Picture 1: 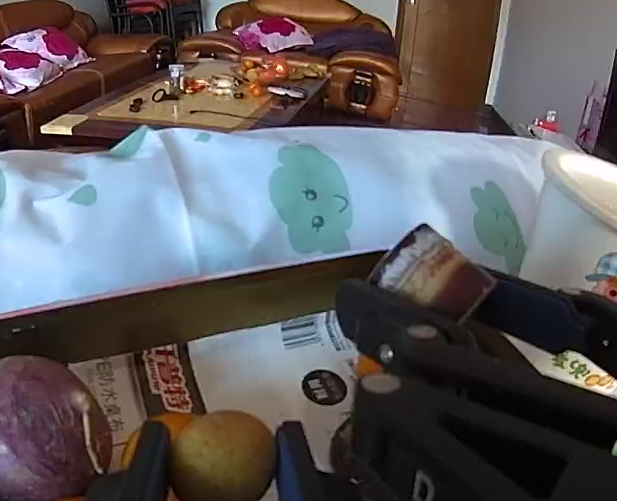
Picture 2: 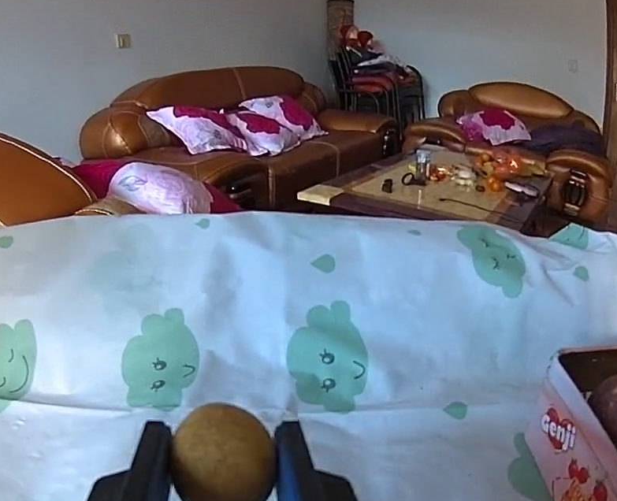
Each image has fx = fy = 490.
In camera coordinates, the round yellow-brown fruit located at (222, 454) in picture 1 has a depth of 3.8 in.
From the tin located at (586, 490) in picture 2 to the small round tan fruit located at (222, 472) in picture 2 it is 6.2 in.
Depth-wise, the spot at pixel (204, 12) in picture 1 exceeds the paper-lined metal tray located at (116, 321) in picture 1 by 146.5 in.
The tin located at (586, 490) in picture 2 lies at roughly 6.2 in from the camera.
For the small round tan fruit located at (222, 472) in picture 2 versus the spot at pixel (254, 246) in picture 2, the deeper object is the spot at pixel (254, 246) in picture 2.
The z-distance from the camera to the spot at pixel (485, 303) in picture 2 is 10.8 in.
